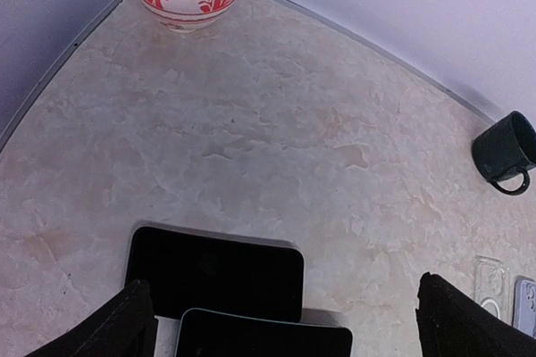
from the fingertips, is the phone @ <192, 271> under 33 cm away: Yes.
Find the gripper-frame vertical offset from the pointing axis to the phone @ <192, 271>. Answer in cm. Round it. 11 cm down.
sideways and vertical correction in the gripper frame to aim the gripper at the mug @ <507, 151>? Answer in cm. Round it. 31 cm right and 8 cm down.
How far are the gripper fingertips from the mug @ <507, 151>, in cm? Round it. ~41 cm.
